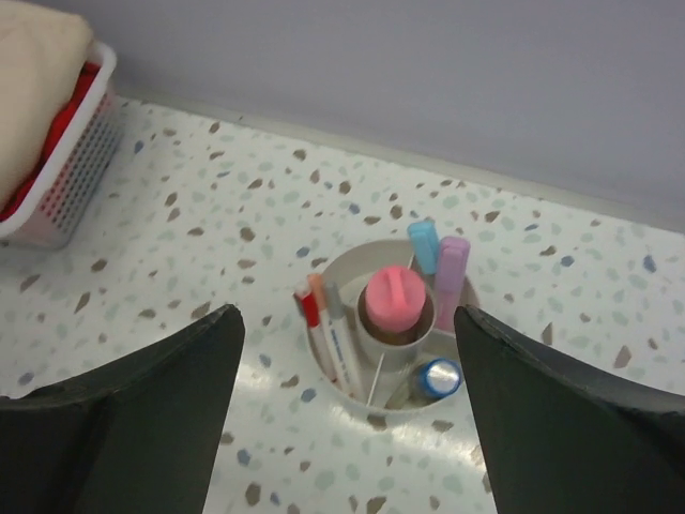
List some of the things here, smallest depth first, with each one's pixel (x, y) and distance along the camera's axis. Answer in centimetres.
pink round object: [395, 297]; 29.1 cm
clear bottle with blue cap: [432, 380]; 31.0 cm
white marker: [339, 327]; 34.6 cm
round white divided tray: [352, 270]; 39.1 cm
beige cloth: [43, 51]; 43.2 cm
white plastic basket: [49, 214]; 44.0 cm

